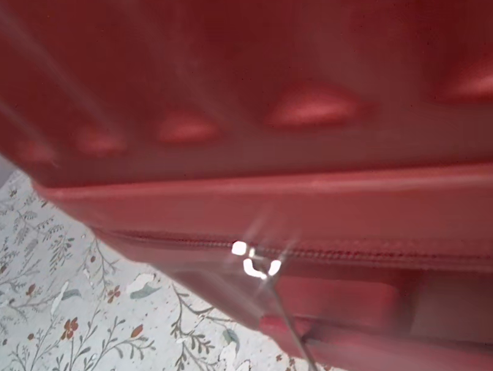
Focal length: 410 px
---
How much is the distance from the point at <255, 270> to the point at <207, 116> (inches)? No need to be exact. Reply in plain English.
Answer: Going straight from the point at <255, 270> to the point at <207, 116> covers 2 inches.
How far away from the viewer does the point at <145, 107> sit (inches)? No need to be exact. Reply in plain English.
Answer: Seen from the camera, the point at <145, 107> lies at a depth of 3 inches.
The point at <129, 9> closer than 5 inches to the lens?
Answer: Yes
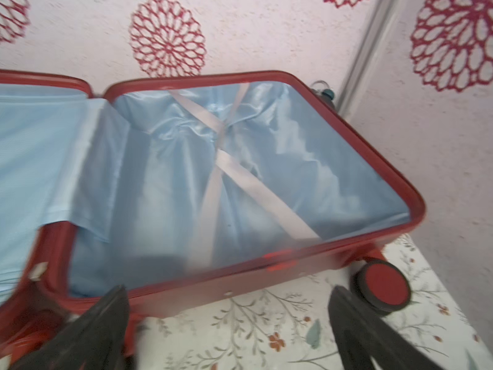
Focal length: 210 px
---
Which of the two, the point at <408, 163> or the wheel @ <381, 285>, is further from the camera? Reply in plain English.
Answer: Between the point at <408, 163> and the wheel @ <381, 285>, the more distant from the lens is the point at <408, 163>.
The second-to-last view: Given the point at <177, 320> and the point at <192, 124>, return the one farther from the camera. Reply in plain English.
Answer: As for the point at <177, 320> and the point at <192, 124>, the farther away is the point at <177, 320>.
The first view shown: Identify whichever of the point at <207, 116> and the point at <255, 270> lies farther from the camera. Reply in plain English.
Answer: Between the point at <207, 116> and the point at <255, 270>, the greater distance from the camera belongs to the point at <255, 270>.
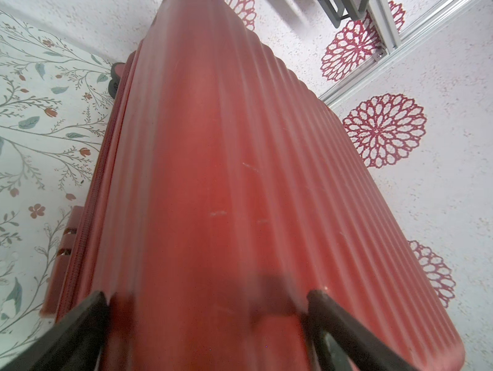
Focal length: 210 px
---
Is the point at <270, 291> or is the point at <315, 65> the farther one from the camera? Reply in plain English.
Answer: When the point at <270, 291> and the point at <315, 65> are compared by camera distance, the farther is the point at <315, 65>.
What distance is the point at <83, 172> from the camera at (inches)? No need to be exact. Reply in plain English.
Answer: The point at <83, 172> is at a depth of 10 inches.
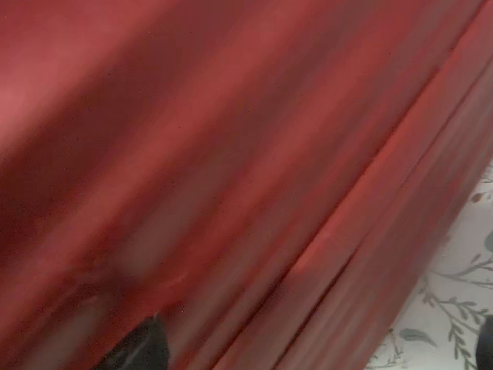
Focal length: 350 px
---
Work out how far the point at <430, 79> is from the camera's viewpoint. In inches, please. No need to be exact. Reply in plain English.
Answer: The z-distance from the camera to the point at <430, 79> is 5 inches.
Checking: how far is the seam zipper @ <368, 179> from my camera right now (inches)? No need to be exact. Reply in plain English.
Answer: The estimated depth of the seam zipper @ <368, 179> from the camera is 5 inches.
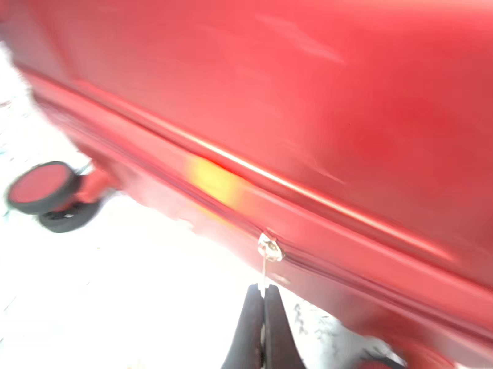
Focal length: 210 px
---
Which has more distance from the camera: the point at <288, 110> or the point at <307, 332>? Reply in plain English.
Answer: Between the point at <307, 332> and the point at <288, 110>, the greater distance from the camera belongs to the point at <307, 332>.
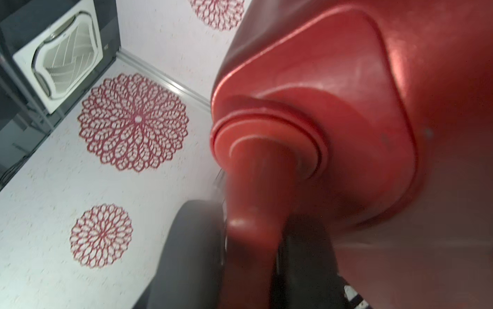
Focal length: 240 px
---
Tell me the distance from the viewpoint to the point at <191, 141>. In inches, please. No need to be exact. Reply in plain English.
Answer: The depth of the point at <191, 141> is 36 inches.
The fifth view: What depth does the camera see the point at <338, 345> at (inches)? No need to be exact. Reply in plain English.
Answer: The distance between the camera and the point at <338, 345> comes out to 8 inches.
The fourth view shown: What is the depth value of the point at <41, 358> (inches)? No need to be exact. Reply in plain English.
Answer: The depth of the point at <41, 358> is 4 inches.
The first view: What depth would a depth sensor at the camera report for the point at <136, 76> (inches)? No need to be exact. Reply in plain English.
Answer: The point at <136, 76> sits 3 inches from the camera.
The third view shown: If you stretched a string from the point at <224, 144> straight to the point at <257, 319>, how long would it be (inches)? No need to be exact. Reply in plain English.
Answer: The estimated distance from the point at <257, 319> to the point at <224, 144> is 3 inches.
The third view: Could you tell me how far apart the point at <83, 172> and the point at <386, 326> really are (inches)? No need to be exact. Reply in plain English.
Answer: The estimated distance from the point at <386, 326> to the point at <83, 172> is 14 inches.
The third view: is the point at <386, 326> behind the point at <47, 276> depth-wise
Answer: No
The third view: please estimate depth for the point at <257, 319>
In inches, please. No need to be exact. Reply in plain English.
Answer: The distance between the lens and the point at <257, 319> is 3 inches.
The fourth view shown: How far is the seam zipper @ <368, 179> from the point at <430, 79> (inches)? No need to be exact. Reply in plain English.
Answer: Taking depth into account, the seam zipper @ <368, 179> and the point at <430, 79> are 2 inches apart.
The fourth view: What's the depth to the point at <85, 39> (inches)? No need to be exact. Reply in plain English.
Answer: Seen from the camera, the point at <85, 39> lies at a depth of 3 inches.
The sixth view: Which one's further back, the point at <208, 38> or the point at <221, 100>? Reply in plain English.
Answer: Ranking the point at <208, 38> and the point at <221, 100> by depth, the farther comes out as the point at <208, 38>.
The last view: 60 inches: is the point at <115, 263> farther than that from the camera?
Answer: No
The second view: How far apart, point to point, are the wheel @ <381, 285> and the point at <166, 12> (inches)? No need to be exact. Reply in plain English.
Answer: As the crow flies, the wheel @ <381, 285> to the point at <166, 12> is 23 inches.
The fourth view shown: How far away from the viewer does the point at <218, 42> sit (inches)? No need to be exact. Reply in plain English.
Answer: Judging by eye, the point at <218, 42> is 3 inches from the camera.
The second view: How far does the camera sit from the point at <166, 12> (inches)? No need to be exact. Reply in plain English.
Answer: The distance from the camera to the point at <166, 12> is 16 inches.
